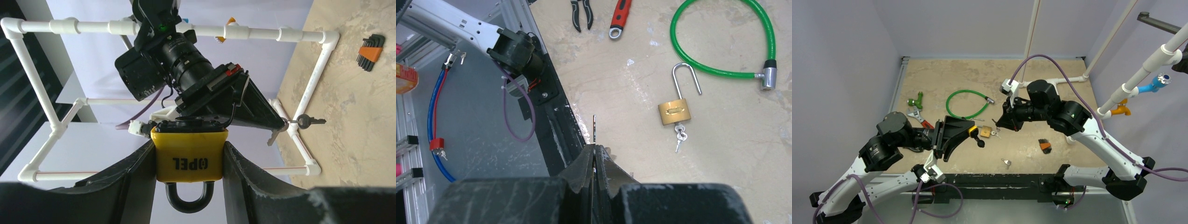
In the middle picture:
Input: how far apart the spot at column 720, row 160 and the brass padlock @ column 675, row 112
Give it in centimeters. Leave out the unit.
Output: 12.6
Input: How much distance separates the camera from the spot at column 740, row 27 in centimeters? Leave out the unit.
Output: 42.5
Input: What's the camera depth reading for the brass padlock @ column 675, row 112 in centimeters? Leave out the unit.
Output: 41.7
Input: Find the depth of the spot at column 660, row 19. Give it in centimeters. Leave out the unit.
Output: 48.2
